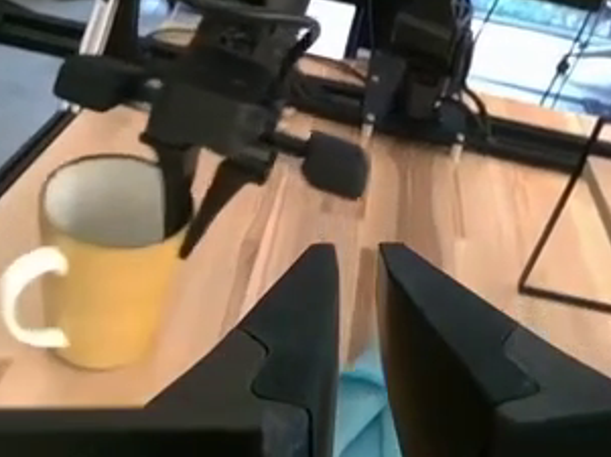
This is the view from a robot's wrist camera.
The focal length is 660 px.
Q: Is the left half of the image free of the handle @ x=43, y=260? Answer in JSON.
A: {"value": "no"}
Q: If the robot shifts sideways to the camera's left, does it go toward or away from the handle? Answer in JSON.
A: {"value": "toward"}
Q: If you were moving the cream mug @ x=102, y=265 instead, would you move it left or right, as the camera sees it, to put it dead centre? Answer in JSON.
A: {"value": "right"}
